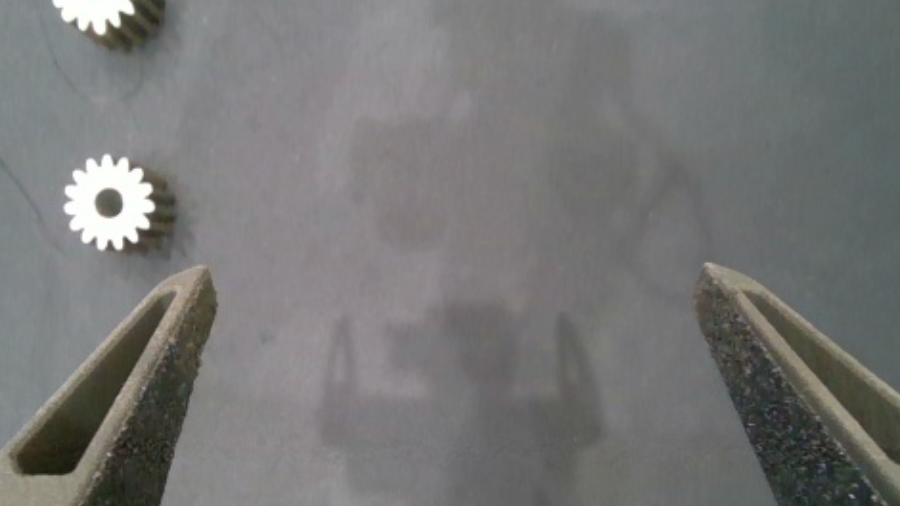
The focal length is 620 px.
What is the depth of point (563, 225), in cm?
28.7
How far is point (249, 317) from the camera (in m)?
0.30
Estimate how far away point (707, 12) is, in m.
0.28
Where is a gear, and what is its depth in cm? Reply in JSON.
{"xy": [110, 16], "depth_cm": 27.5}
